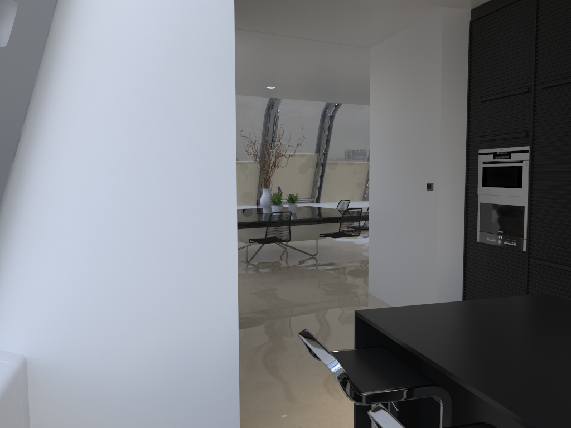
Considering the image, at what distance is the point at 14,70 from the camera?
2075 millimetres

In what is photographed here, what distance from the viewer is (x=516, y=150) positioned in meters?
3.89

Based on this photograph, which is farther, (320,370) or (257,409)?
(320,370)

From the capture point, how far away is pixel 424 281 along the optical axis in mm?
4748

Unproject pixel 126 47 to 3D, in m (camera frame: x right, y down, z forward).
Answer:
(-0.73, -0.76, 2.26)

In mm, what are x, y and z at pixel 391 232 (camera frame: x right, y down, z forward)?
(1151, 203, 5387)

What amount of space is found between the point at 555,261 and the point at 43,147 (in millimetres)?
3386

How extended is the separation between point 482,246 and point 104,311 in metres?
3.28

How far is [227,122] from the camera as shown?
2402mm

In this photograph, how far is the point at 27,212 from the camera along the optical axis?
2.21m

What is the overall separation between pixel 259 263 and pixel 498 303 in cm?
592

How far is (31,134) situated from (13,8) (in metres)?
0.54

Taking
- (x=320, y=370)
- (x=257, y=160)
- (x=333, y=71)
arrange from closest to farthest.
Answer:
(x=320, y=370) → (x=333, y=71) → (x=257, y=160)

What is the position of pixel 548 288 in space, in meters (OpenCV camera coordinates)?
(1.93, 0.55, 3.63)

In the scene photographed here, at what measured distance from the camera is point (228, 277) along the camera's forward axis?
8.08 ft

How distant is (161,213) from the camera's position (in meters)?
2.36

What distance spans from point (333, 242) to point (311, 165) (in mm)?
2226

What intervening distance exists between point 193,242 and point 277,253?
21.9 ft

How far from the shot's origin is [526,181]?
12.5 ft

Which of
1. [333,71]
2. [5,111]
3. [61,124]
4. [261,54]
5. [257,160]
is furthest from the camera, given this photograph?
[257,160]

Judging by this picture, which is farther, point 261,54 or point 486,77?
point 261,54

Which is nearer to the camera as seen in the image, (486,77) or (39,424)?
(39,424)

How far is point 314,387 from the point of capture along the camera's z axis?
3365mm
